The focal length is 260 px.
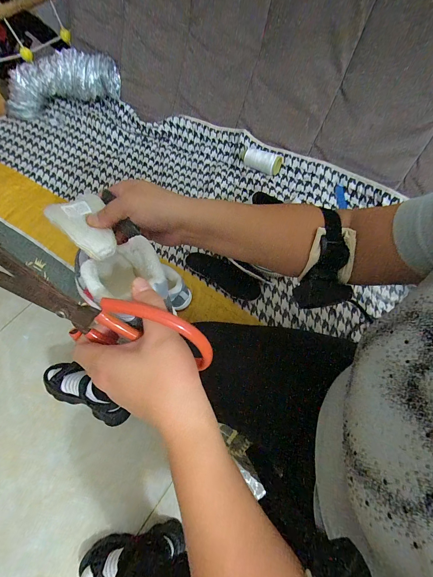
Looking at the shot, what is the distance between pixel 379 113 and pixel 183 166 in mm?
498

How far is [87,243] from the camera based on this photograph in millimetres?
262

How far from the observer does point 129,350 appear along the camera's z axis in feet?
0.63

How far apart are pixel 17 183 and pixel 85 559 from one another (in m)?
0.99

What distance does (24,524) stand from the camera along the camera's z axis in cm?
66.1

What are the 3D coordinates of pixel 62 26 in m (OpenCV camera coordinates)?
(-0.605, -1.016, 1.057)

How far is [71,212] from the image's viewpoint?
26.3cm

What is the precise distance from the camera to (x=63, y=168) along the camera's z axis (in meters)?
0.78

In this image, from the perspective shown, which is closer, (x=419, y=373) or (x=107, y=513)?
(x=419, y=373)

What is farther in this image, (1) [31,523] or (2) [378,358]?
(1) [31,523]

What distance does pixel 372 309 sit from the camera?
572mm

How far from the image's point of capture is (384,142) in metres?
0.65

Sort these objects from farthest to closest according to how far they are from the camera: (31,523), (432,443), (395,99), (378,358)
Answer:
1. (31,523)
2. (395,99)
3. (378,358)
4. (432,443)

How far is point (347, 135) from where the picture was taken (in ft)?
2.19

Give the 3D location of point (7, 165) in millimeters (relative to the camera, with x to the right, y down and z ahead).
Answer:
(-604, -349, 755)

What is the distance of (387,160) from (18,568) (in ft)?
4.53

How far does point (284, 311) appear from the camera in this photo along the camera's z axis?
55.7 cm

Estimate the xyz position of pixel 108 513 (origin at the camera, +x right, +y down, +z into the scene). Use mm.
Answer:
(-303, 628, 678)

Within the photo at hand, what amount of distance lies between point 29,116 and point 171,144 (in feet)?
1.51

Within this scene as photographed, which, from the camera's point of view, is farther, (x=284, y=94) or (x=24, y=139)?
(x=24, y=139)

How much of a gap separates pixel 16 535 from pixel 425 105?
1.44m

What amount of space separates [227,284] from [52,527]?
80.9 centimetres

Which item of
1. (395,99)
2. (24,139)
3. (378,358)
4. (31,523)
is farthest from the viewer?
(24,139)
